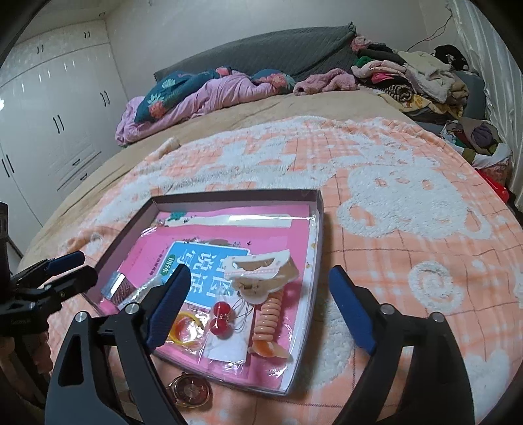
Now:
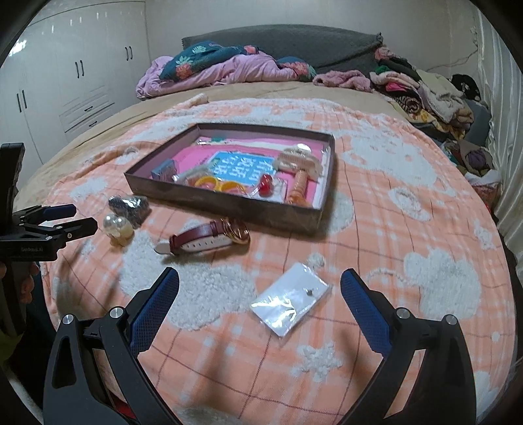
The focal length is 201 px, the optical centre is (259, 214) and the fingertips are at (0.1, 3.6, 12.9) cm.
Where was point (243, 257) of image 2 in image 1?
[206, 414]
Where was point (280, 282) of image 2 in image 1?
out of view
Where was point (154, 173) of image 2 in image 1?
[103, 294]
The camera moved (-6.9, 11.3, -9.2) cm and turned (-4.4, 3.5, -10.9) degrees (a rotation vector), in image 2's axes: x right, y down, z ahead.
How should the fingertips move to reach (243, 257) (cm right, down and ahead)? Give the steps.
In image 1: (206, 414)
Lens distortion: too large to triangulate
Depth by eye ≈ 20.6 cm
Right of the camera = (x - centre x) × depth / focal length = (243 - 259) × 20.6 / 201 = -1.6 cm
Down from the camera = (y - centre y) × depth / focal length = (257 - 214) × 20.6 / 201 = 4.4 cm
Offset = (right, down, depth) - fingertips = (-1.6, 4.4, 20.6) - (0.1, 3.6, 12.9) = (-1.7, 0.8, 7.7) cm
Between the fingers? no
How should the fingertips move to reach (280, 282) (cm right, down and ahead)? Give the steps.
In image 1: out of view, so can't triangulate
Depth by eye ≈ 17.4 cm
Right of the camera ≈ 1.9 cm
Down from the camera ≈ 6.1 cm
Offset = (right, down, depth) - fingertips = (1.9, 6.1, 17.4) - (0.1, 3.6, 12.9) = (1.8, 2.5, 4.5) cm
Between the fingers? no
